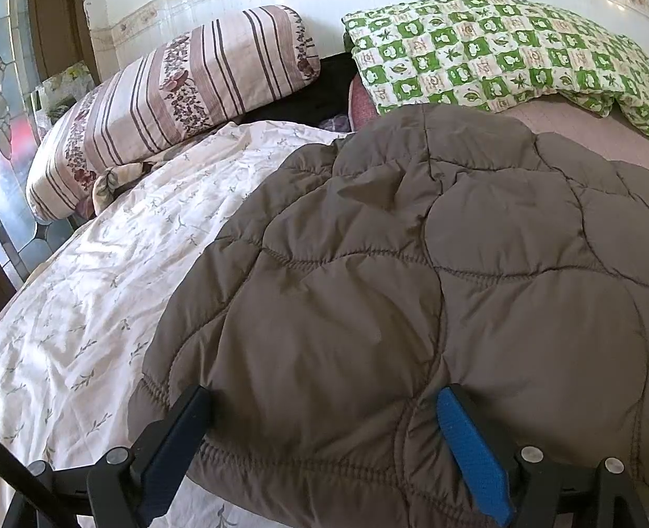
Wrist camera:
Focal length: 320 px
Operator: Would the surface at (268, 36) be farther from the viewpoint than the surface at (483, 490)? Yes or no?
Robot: yes
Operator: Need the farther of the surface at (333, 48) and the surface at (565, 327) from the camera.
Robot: When the surface at (333, 48) and the surface at (565, 327) are compared by camera distance, the farther is the surface at (333, 48).
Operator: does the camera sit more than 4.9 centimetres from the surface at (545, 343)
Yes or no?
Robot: yes
